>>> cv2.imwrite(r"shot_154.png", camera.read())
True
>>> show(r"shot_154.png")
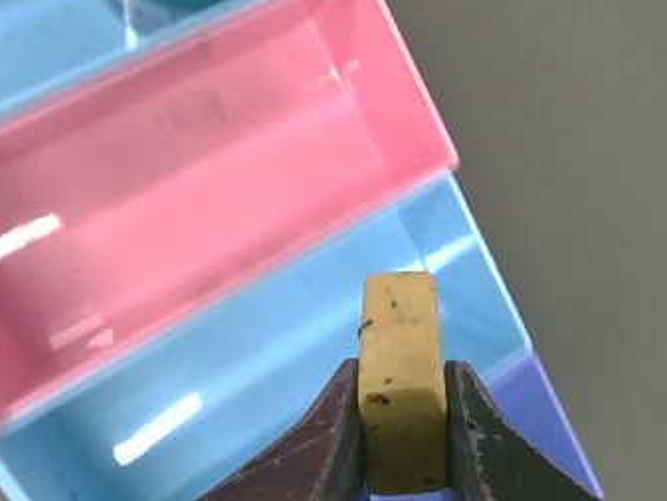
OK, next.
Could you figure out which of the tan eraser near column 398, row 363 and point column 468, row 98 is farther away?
point column 468, row 98
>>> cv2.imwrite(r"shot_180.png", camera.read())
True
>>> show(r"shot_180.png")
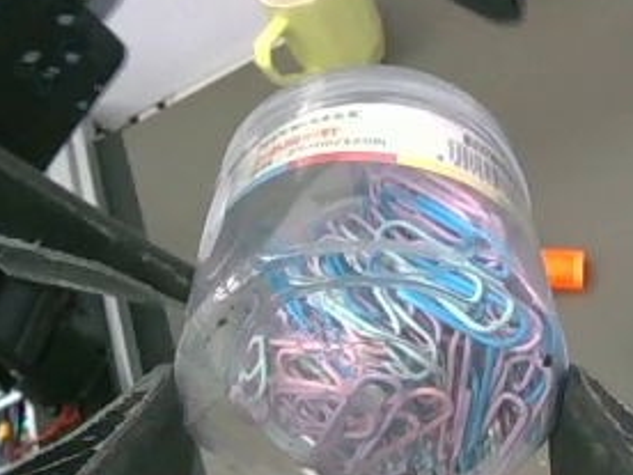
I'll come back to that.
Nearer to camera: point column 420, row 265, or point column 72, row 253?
point column 420, row 265
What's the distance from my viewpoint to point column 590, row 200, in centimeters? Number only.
61.9
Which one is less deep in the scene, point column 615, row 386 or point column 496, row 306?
point column 496, row 306
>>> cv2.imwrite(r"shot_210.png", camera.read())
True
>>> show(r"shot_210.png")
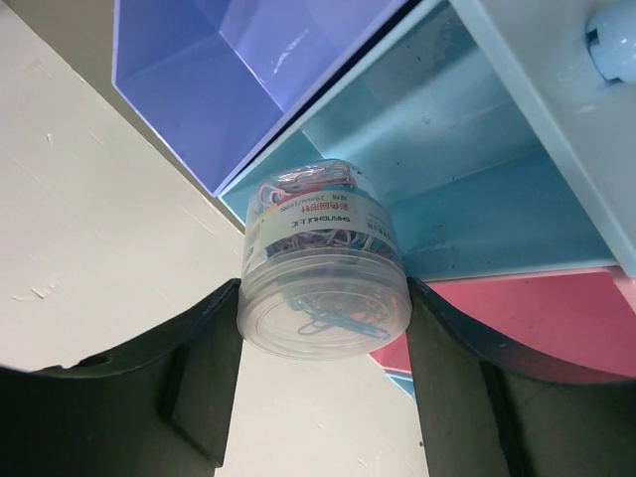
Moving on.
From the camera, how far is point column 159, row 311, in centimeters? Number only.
38.2
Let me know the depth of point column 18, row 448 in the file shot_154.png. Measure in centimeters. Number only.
25.2
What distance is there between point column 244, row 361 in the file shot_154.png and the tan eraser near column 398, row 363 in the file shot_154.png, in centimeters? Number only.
19.8
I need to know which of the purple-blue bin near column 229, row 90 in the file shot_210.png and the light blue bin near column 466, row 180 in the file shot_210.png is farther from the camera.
purple-blue bin
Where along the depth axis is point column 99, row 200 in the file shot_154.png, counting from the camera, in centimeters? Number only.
30.1
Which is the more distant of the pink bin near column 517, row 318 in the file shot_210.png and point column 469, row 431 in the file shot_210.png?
pink bin near column 517, row 318 in the file shot_210.png
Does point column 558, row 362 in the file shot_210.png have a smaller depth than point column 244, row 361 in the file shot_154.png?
yes
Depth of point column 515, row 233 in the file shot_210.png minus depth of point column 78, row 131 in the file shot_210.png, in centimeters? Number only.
-25.7
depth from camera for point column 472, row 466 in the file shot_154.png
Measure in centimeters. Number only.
9.1
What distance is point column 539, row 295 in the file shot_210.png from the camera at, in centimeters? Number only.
19.8
